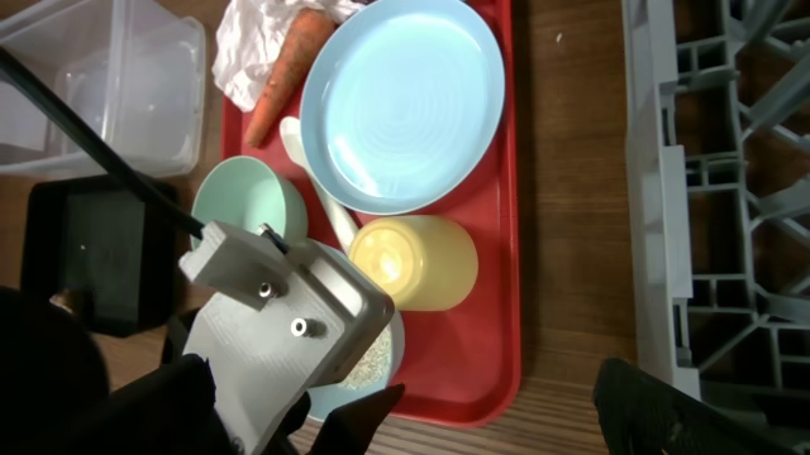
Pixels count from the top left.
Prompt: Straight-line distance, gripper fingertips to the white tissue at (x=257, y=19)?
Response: 41 cm

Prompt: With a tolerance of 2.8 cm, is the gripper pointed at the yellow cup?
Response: no

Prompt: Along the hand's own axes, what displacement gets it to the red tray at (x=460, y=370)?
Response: right 4 cm, down 16 cm, forward 17 cm

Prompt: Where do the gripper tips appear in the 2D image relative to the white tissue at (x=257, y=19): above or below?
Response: below

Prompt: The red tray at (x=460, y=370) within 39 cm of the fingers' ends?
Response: yes

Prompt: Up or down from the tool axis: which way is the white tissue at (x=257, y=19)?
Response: up

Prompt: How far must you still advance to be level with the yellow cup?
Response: 14 cm

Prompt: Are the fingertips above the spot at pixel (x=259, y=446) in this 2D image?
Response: yes

